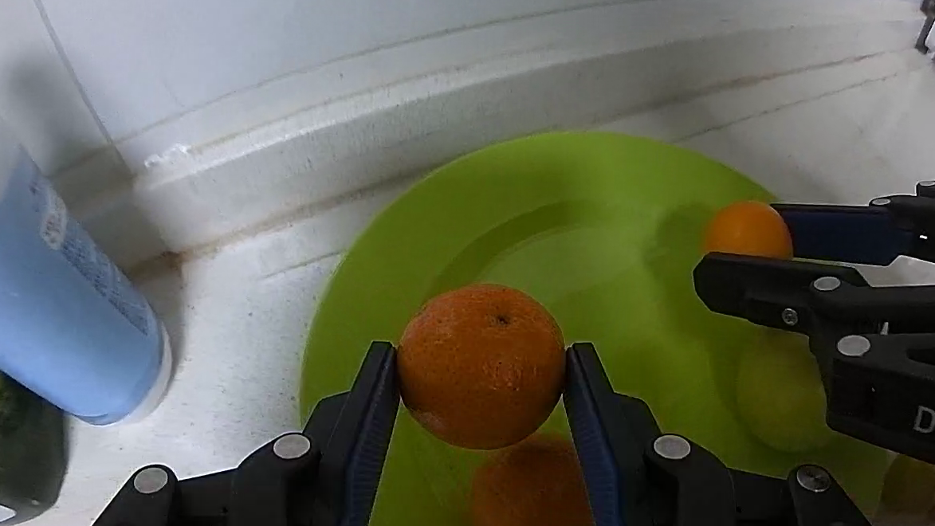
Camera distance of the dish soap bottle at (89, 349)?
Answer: 11.8 cm.
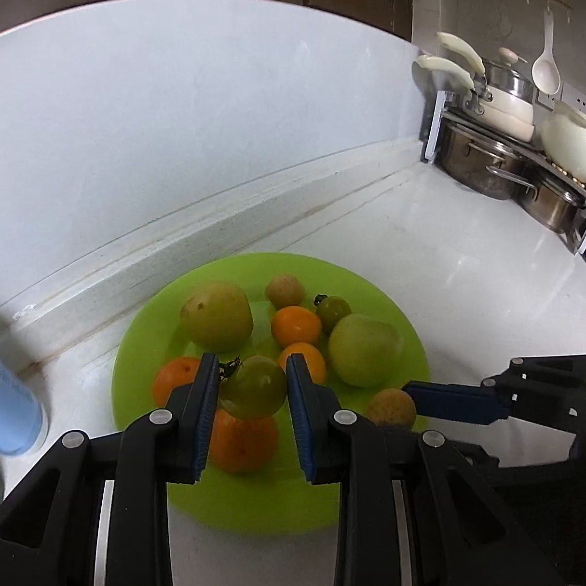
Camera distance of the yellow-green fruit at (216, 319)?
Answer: 18.7 cm.
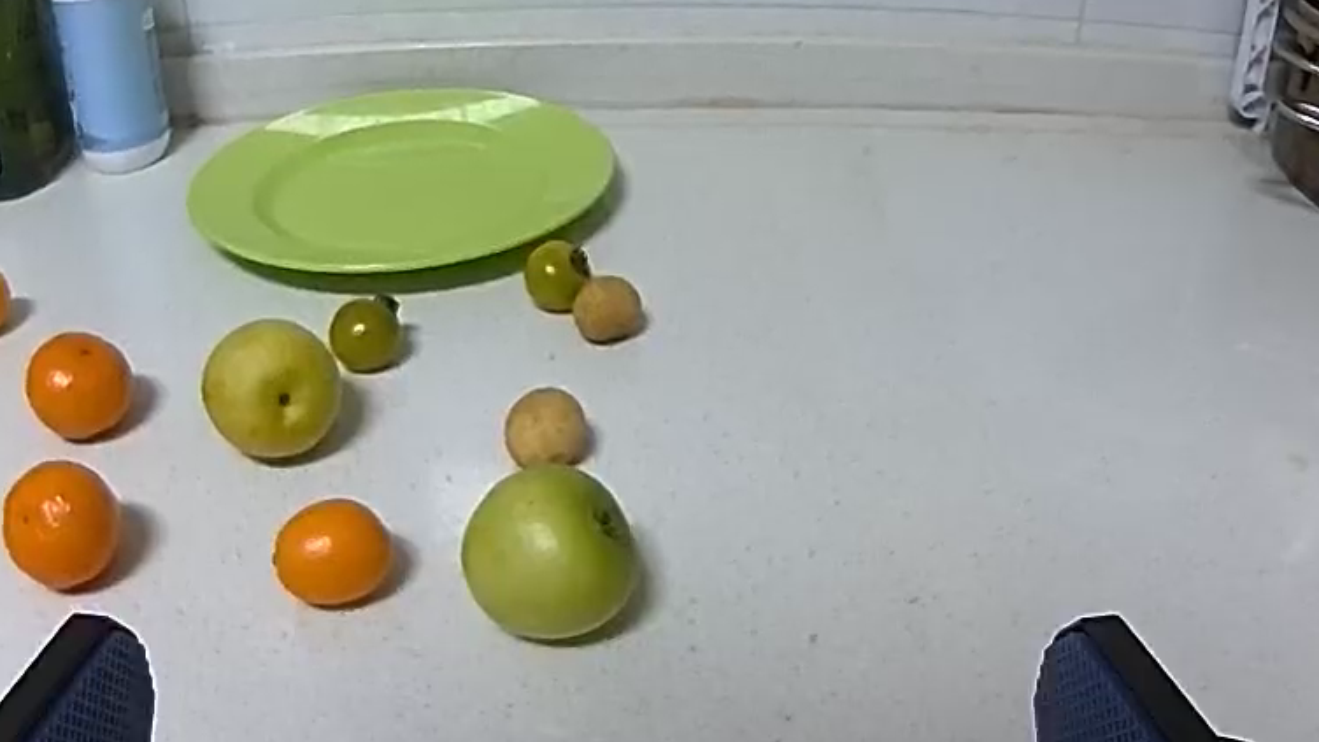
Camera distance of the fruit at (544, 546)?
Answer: 28.8 cm.
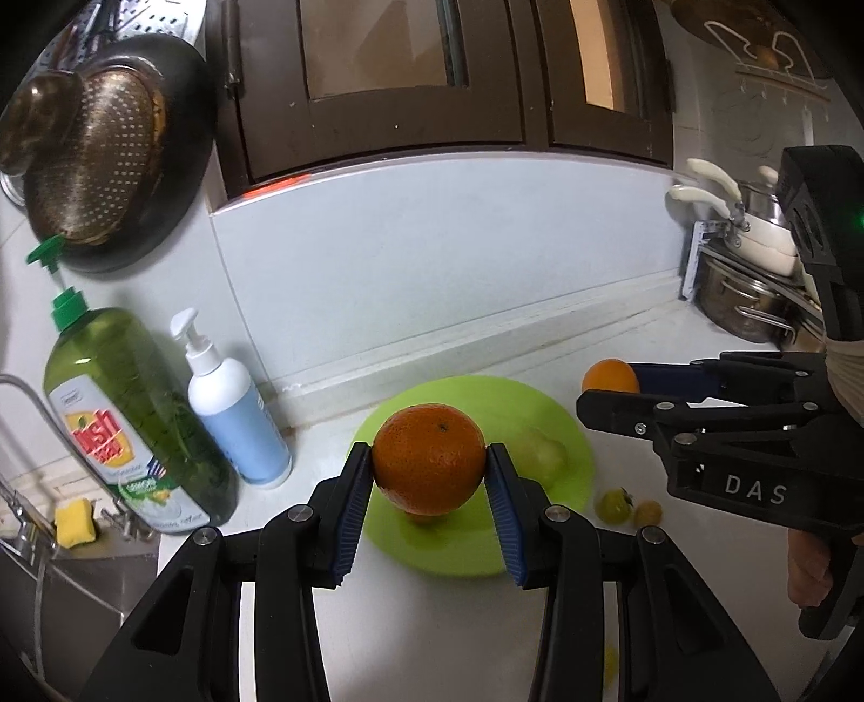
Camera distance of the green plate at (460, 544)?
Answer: 22.5 cm.
